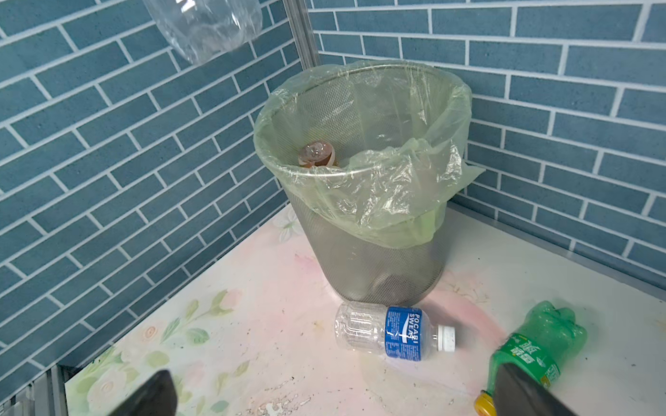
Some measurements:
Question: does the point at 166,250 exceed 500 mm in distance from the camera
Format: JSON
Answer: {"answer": true}

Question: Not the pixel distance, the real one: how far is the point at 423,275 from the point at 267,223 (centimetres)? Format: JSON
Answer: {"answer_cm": 39.4}

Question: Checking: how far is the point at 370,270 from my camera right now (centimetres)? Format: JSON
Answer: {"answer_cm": 46.5}

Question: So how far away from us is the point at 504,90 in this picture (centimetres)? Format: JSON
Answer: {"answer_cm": 46.7}

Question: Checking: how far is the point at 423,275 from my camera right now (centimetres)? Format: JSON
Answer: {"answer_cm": 49.1}

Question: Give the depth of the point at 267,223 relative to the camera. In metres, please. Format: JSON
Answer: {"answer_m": 0.752}

